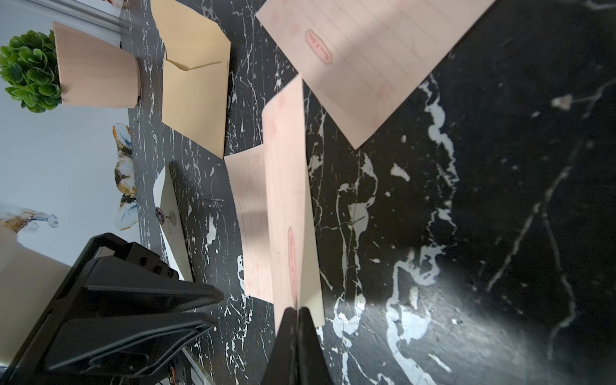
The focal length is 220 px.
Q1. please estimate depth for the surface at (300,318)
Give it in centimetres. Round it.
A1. about 9cm

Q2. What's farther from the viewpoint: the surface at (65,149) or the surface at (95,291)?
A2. the surface at (65,149)

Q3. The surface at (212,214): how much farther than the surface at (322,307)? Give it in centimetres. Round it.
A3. about 12cm

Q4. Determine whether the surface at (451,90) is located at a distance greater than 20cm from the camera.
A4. no

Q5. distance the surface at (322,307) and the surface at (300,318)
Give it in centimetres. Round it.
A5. about 9cm

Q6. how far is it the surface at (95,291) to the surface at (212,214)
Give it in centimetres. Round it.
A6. about 16cm

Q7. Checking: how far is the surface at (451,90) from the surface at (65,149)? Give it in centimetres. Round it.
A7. about 82cm

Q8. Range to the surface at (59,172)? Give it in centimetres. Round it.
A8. about 55cm

